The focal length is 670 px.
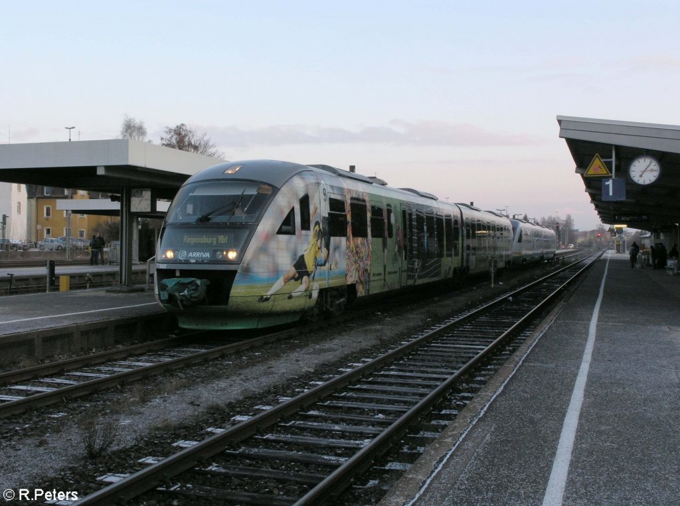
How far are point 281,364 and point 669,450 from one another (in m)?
5.39

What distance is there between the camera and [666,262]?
40.6m

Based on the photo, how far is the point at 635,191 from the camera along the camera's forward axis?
87.2 feet

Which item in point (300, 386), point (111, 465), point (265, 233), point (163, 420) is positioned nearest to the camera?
point (111, 465)

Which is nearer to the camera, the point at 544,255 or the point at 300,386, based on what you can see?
the point at 300,386

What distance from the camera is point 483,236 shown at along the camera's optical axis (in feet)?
87.9

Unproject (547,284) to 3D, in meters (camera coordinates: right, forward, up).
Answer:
(8.86, 28.78, -1.35)

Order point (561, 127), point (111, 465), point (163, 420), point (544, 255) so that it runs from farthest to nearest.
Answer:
point (544, 255), point (561, 127), point (163, 420), point (111, 465)

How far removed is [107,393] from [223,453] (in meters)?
2.84

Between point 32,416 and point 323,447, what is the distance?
3.07 metres

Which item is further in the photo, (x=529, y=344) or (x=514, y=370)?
(x=529, y=344)

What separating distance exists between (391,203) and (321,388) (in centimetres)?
908

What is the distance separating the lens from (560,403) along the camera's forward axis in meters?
6.96

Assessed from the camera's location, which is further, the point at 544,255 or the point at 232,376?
the point at 544,255

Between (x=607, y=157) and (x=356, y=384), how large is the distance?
49.2 ft

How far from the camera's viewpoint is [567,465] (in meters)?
5.02

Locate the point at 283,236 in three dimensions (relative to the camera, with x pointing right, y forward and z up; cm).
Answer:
(-94, 1116, 28)

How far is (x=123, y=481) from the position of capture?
4.45m

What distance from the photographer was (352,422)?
657 cm

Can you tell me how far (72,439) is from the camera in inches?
233

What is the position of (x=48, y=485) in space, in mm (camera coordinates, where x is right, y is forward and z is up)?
(-2051, 4738, -1636)

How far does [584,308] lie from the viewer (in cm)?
1686

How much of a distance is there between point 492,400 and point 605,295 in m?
15.2
